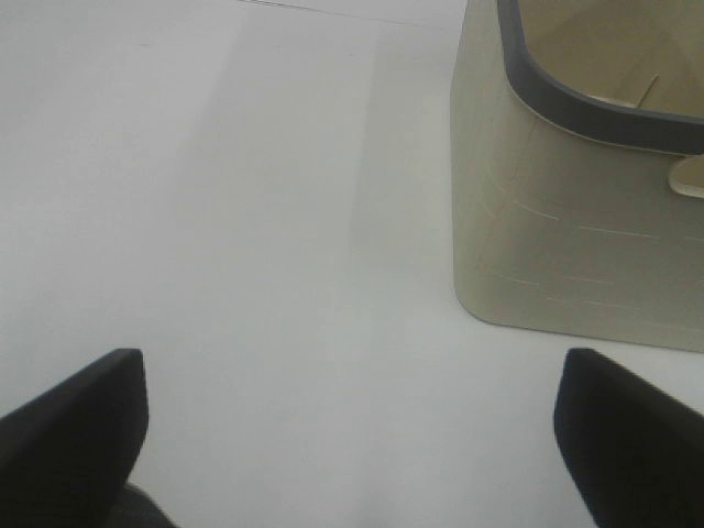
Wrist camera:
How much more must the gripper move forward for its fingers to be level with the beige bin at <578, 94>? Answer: Still 15.5 cm.
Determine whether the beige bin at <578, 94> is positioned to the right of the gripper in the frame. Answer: Yes
